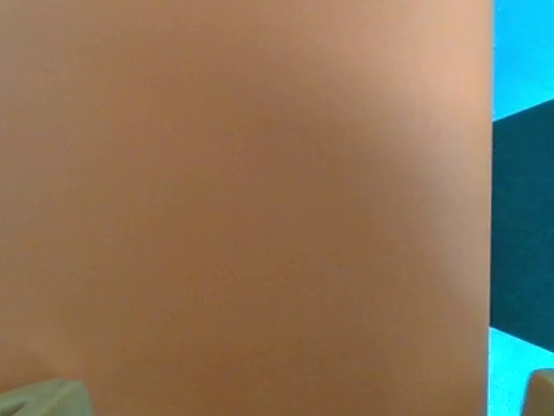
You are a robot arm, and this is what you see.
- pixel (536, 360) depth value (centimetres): 26.3
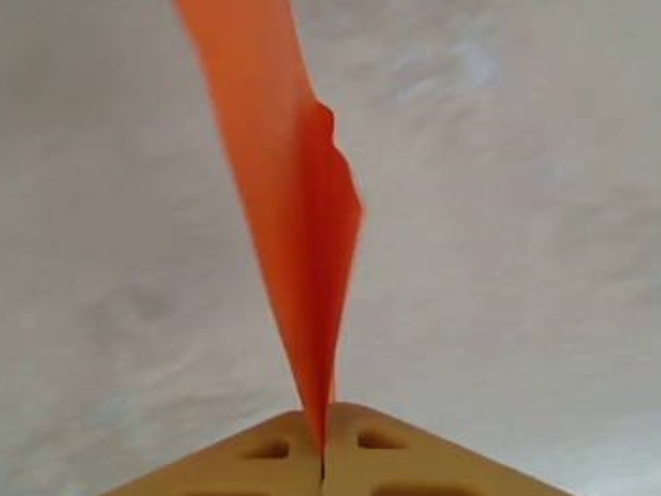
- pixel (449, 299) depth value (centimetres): 25.8
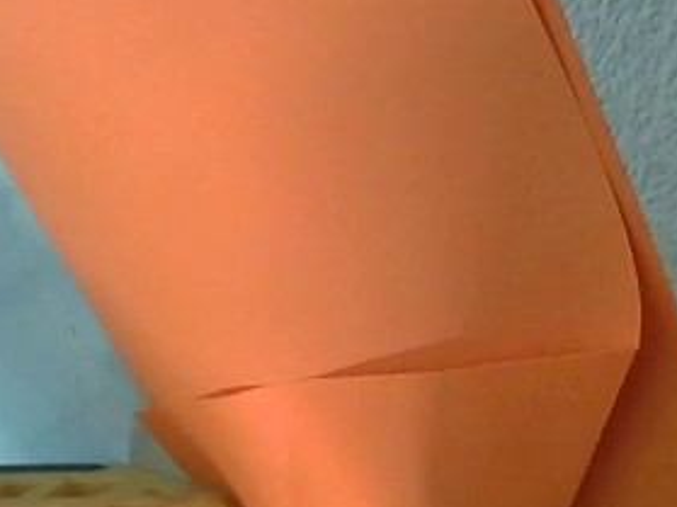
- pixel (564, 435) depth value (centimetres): 8.1
